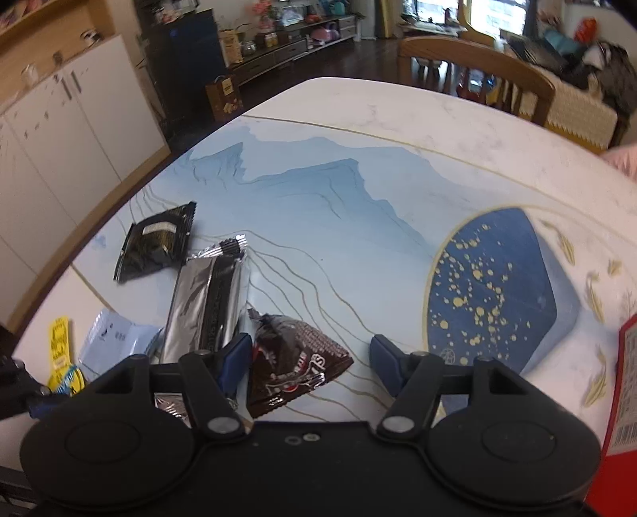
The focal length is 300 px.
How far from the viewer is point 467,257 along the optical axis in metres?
0.196

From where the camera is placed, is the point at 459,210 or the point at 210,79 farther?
the point at 210,79

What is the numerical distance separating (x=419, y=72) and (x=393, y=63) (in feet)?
1.474

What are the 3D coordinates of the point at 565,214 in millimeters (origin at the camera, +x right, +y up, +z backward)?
(248, 56, -209)

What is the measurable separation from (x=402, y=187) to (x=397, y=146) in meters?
0.070

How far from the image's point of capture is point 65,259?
1.351 m

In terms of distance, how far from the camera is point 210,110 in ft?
6.262

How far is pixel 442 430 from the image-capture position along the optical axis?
52mm

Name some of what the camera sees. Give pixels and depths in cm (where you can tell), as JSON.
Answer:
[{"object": "red box", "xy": [621, 390]}, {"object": "dark brown packet", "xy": [295, 358], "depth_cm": 13.5}, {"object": "wooden chair", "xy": [478, 64], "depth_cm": 55.3}]

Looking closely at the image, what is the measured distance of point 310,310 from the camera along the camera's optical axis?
187 millimetres

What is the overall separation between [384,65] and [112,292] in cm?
334.6

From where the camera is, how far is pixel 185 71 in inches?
61.11

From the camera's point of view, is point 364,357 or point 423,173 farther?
point 423,173

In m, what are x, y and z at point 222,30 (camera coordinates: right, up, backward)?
(-0.725, 1.945, -1.723)

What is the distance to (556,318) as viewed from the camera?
15.7cm

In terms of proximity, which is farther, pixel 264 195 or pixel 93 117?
pixel 93 117

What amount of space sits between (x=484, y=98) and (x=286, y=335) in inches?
81.34

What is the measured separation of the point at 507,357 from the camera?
0.495 feet
